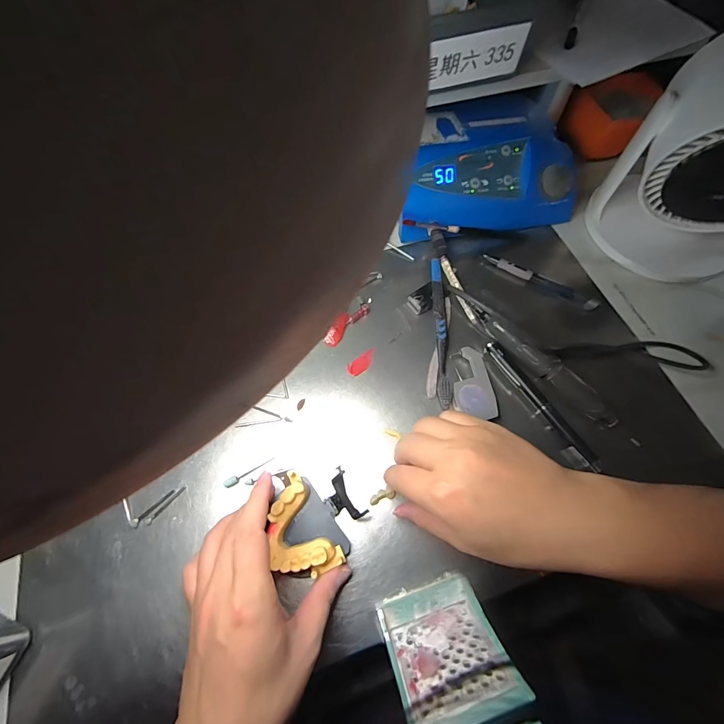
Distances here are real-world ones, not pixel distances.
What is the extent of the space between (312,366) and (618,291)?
362mm

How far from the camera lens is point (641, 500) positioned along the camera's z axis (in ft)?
0.734

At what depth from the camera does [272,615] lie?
21.6 cm

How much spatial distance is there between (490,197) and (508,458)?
328 millimetres

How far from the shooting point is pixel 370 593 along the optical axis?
0.284 metres

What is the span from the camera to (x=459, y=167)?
407 mm

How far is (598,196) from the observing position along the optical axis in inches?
17.32

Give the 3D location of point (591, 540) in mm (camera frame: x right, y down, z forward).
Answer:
(130, 101, 203)

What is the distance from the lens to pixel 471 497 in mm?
215

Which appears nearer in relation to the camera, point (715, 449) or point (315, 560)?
point (315, 560)

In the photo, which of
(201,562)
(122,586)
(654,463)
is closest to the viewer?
(201,562)

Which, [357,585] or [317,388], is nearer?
[357,585]

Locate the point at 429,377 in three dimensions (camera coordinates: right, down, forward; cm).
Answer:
(6.9, 1.6, 36.3)

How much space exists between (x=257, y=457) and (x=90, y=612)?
0.163 m

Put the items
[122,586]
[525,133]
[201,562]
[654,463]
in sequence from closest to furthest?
[201,562]
[122,586]
[654,463]
[525,133]

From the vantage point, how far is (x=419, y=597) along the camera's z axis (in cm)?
27.7

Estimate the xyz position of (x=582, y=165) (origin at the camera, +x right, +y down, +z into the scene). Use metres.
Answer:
(0.316, -0.281, 0.513)

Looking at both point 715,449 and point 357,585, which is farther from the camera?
point 715,449

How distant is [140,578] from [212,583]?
10.5 cm

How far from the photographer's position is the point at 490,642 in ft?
0.792

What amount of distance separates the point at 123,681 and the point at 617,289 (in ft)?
1.923

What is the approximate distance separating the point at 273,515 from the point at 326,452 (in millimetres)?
76

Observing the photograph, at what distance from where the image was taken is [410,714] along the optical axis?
0.696 feet
